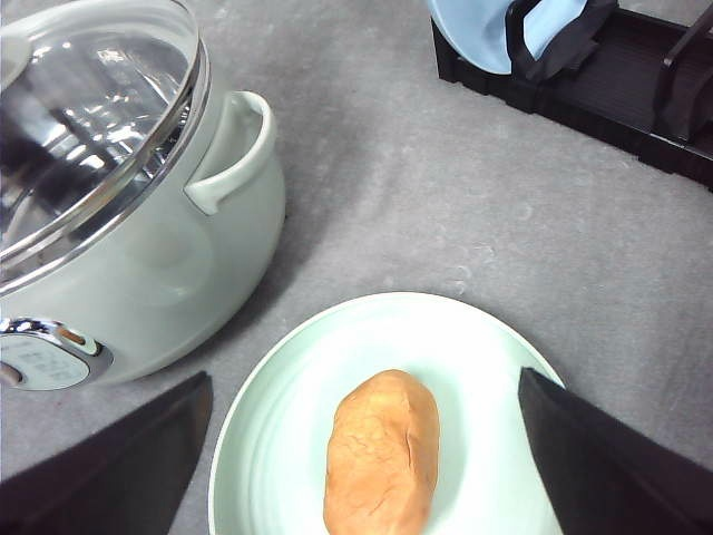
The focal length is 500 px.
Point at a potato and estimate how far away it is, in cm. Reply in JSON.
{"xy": [382, 450], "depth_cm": 23.6}
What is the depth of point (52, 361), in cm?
27.6
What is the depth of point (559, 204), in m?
0.35
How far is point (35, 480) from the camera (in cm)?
7.6
